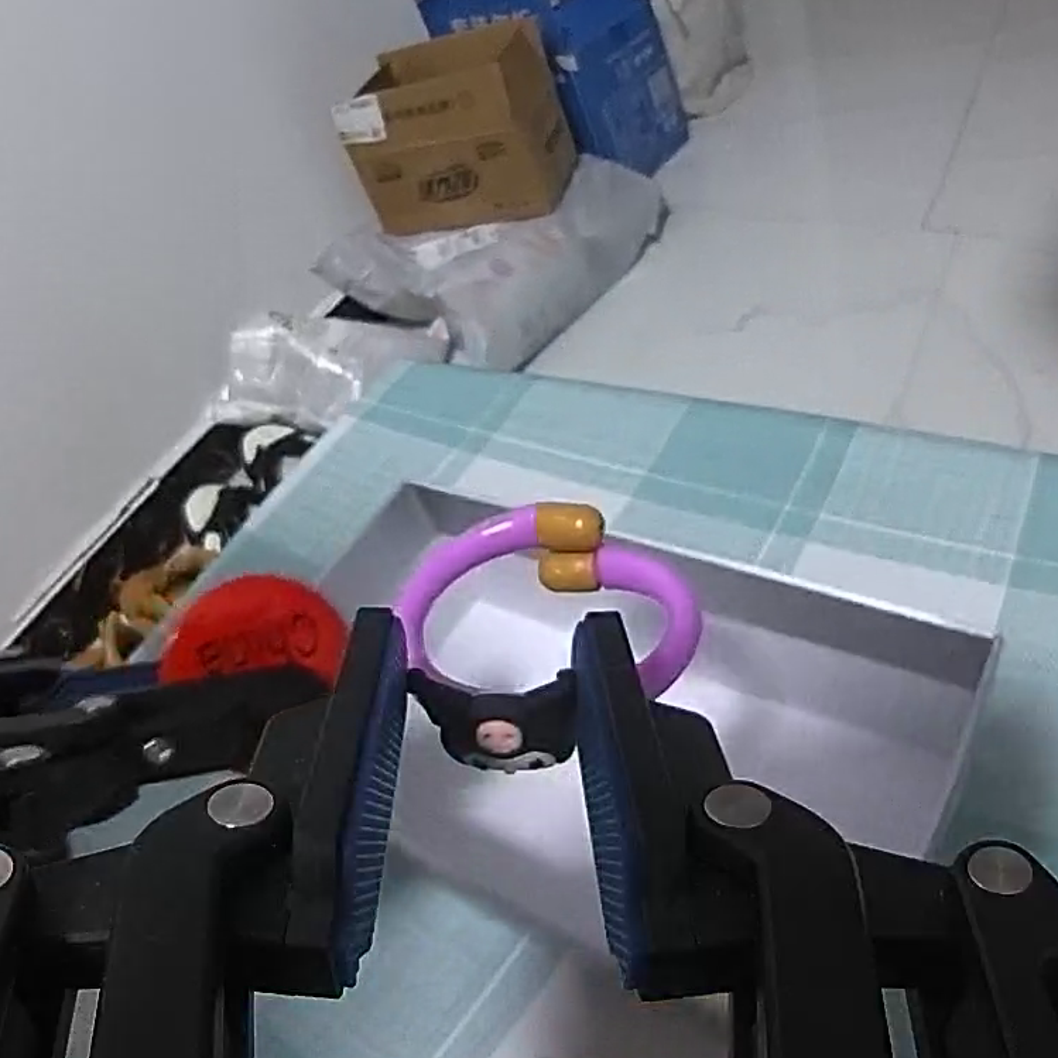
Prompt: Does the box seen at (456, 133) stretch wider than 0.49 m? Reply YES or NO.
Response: NO.

